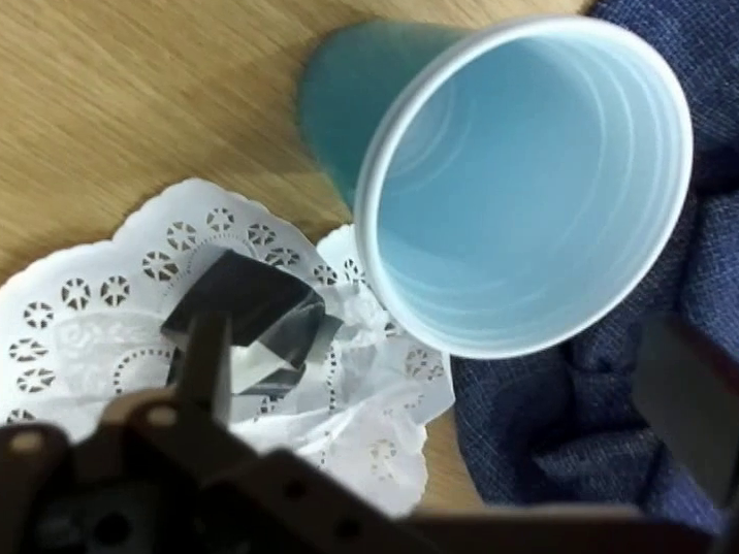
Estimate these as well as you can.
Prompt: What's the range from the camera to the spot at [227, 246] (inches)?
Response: The distance from the camera to the spot at [227, 246] is 12.5 inches.

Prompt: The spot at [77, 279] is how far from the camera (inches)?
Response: In this image, the depth of the spot at [77, 279] is roughly 11.7 inches.

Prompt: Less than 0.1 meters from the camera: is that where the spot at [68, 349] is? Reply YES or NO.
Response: NO.

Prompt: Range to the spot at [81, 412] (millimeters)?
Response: The distance from the camera to the spot at [81, 412] is 310 millimeters.

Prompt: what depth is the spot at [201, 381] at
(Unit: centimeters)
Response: Along the camera's viewing axis, the spot at [201, 381] is 12.7 centimeters out.

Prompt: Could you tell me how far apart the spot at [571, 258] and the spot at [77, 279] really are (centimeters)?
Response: The vector from the spot at [571, 258] to the spot at [77, 279] has a length of 18.8 centimeters.

